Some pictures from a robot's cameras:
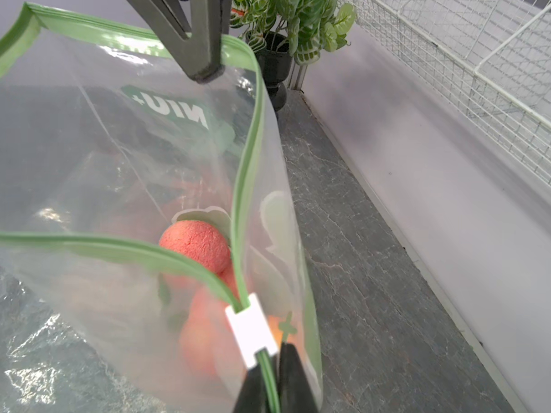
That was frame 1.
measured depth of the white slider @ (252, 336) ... 8.5 cm
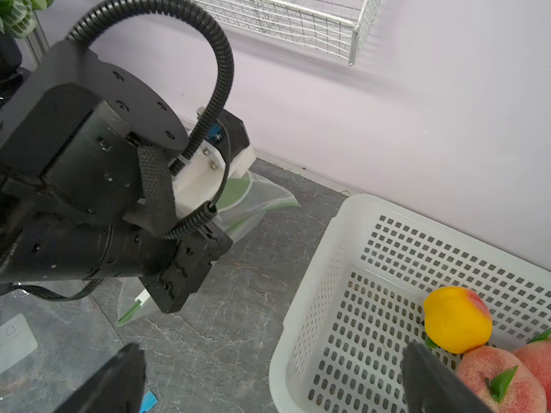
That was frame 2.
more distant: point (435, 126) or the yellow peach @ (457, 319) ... point (435, 126)
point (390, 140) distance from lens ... 47.7 cm
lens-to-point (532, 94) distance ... 36.4 cm
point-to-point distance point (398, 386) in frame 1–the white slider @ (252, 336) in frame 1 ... 38.1 cm
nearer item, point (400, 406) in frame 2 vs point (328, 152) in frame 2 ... point (400, 406) in frame 2
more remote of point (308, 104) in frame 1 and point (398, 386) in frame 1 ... point (308, 104) in frame 1
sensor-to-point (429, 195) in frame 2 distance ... 50.3 cm
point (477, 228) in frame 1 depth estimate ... 44.8 cm
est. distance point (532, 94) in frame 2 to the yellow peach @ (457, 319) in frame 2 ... 26.3 cm
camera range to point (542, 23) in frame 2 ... 32.4 cm
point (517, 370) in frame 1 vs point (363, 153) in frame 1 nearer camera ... point (517, 370) in frame 1
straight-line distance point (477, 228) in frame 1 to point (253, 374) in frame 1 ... 47.3 cm
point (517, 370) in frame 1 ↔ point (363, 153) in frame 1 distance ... 40.2 cm
